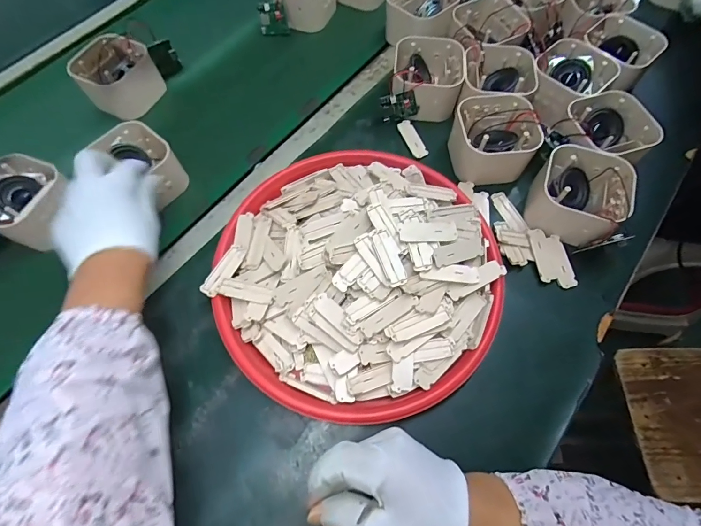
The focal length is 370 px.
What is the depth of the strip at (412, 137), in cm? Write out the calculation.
Opposite edges: (402, 121), (423, 157)
Actual span ~ 5.6 cm
Span in pixels = sqrt((423 - 402)**2 + (157 - 121)**2) = 42 px
Depth = focal length * actual span / span in pixels = 370 * 5.6 / 42 = 49.3 cm
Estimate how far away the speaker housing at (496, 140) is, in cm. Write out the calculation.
Opposite edges: (447, 140), (544, 139)
Actual span ~ 11.8 cm
Span in pixels = sqrt((544 - 447)**2 + (140 - 139)**2) = 97 px
Depth = focal length * actual span / span in pixels = 370 * 11.8 / 97 = 45.0 cm
